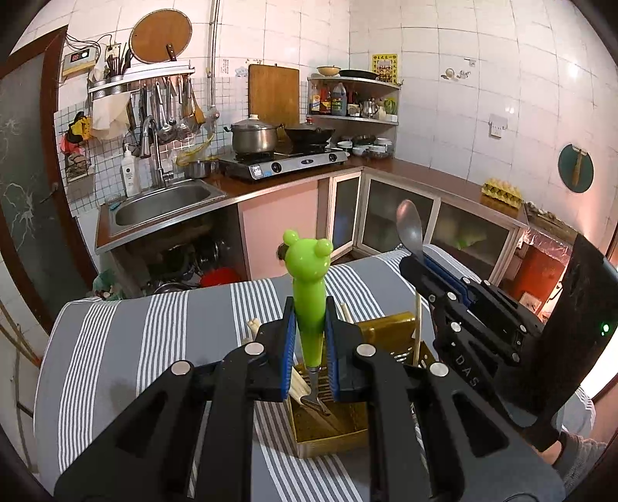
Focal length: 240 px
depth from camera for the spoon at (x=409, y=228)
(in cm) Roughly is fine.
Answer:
16 cm.
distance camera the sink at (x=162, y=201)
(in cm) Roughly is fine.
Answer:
92 cm.
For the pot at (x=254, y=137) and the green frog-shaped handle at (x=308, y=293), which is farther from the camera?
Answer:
The pot.
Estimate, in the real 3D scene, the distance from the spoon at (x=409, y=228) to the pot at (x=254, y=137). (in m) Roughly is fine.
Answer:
1.13 m.
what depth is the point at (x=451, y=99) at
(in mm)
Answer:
1299 mm.
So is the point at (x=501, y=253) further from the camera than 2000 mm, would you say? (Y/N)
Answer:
N.
